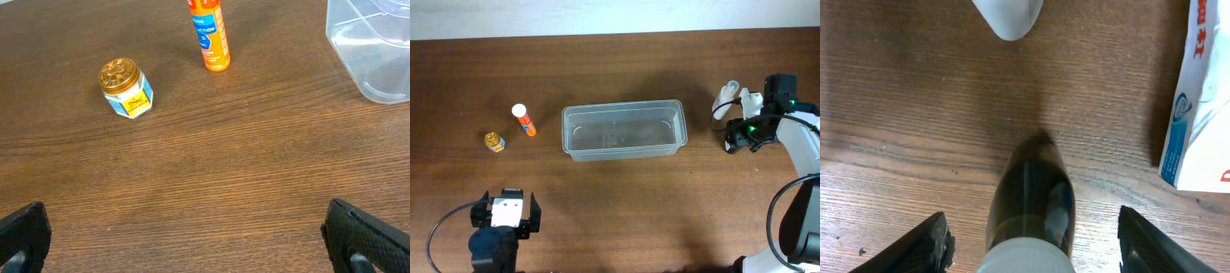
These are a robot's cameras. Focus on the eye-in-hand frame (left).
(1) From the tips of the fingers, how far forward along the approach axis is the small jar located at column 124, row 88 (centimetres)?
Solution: 17.6
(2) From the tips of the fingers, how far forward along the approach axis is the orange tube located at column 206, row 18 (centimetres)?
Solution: 19.9
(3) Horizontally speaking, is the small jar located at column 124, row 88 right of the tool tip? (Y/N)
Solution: N
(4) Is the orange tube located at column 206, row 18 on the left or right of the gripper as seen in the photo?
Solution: right
